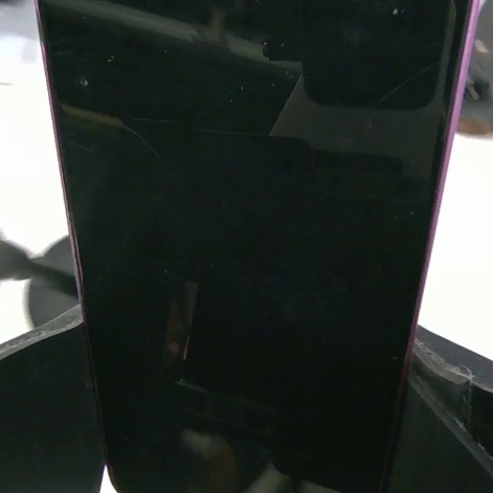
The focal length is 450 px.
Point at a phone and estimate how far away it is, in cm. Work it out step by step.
Position in the image: (254, 223)
Edge pixels: (73, 241), (430, 241)
Apparent size = 430 - 73 = 357 px
True size ≈ 6.9 cm
Distance from the camera = focal length · true size / apparent size = 450 · 6.9 / 357 = 8.7 cm
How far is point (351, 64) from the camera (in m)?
0.070
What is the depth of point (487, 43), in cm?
35.0
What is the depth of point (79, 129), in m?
0.084
